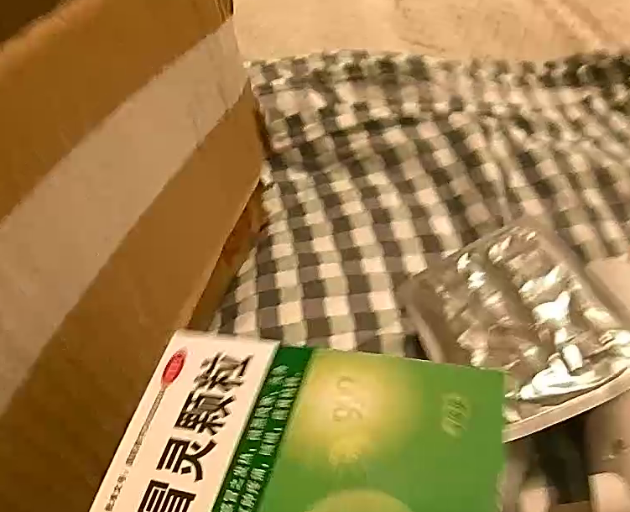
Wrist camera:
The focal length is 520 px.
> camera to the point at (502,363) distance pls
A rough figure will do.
150 mm
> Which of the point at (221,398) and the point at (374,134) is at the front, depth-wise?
The point at (221,398)
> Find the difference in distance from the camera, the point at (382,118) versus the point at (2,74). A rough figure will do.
189 mm
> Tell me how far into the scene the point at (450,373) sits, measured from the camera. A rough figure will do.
91 mm
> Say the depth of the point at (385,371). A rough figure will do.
93 mm
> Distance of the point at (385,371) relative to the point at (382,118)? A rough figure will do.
204 mm
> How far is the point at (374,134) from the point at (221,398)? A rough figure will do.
206 mm
